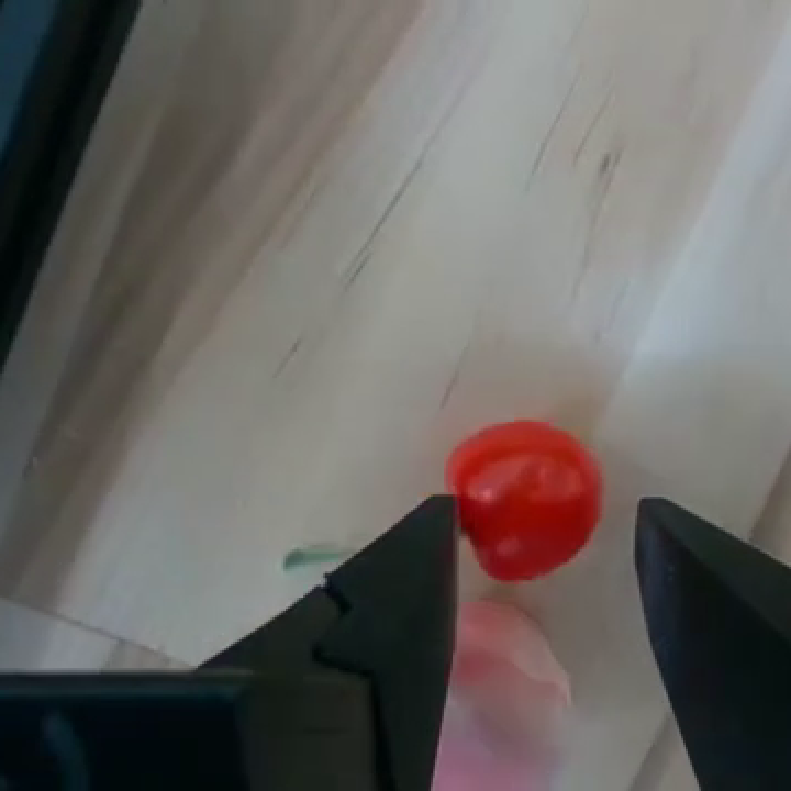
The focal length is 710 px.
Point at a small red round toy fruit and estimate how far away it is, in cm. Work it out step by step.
Position in the image: (519, 471)
Opposite edges: (495, 426), (562, 562)
Apparent size = √((562 − 495)² + (562 − 426)²) = 152 px
Physical size ≈ 2.3 cm
Depth = focal length × physical size / apparent size = 710 × 2.3 / 152 = 10.7 cm
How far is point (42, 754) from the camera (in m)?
0.036
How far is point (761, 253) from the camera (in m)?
0.121
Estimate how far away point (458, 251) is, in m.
0.118
